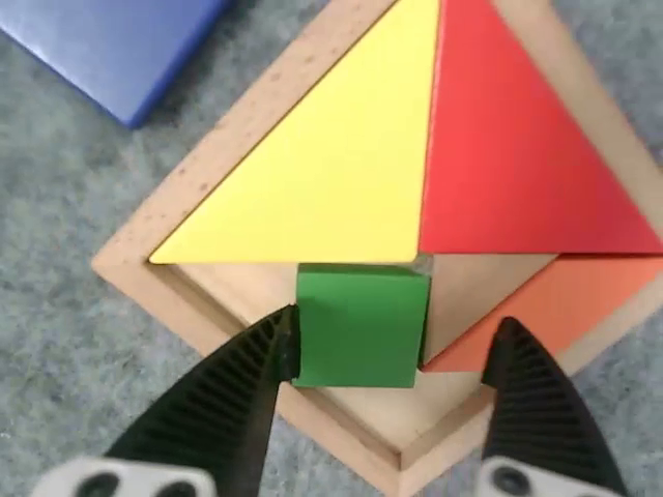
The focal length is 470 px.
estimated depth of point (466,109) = 12cm
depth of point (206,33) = 11cm
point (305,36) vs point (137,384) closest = Point (305,36)
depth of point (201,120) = 12cm
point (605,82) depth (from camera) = 13cm
